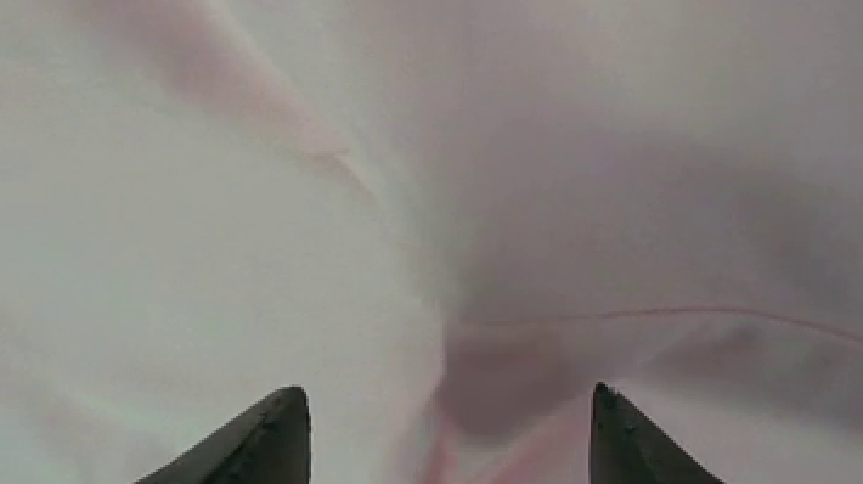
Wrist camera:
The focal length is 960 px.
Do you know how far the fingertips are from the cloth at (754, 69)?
~7.1 cm
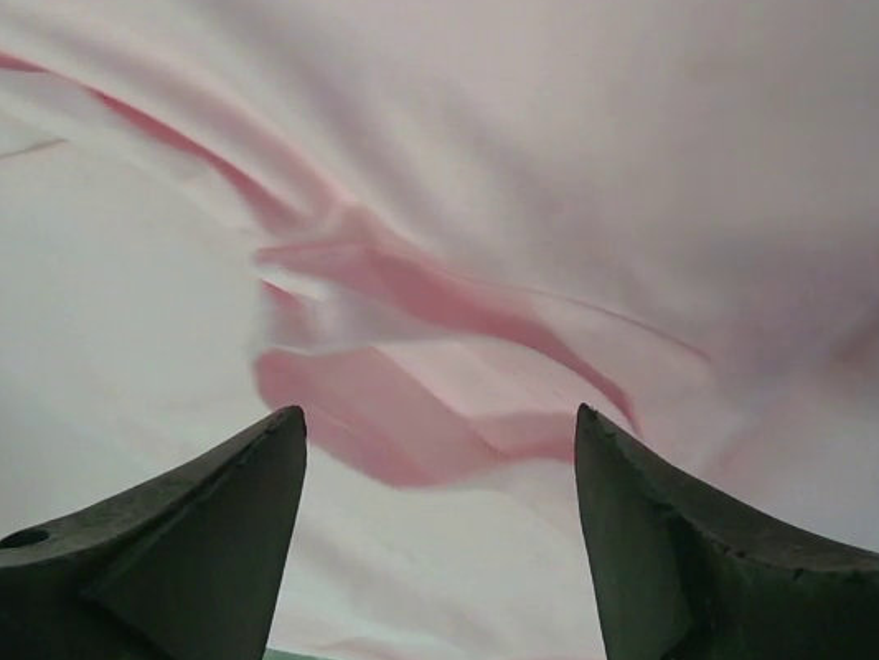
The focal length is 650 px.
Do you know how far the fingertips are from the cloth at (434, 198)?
~9.0 cm
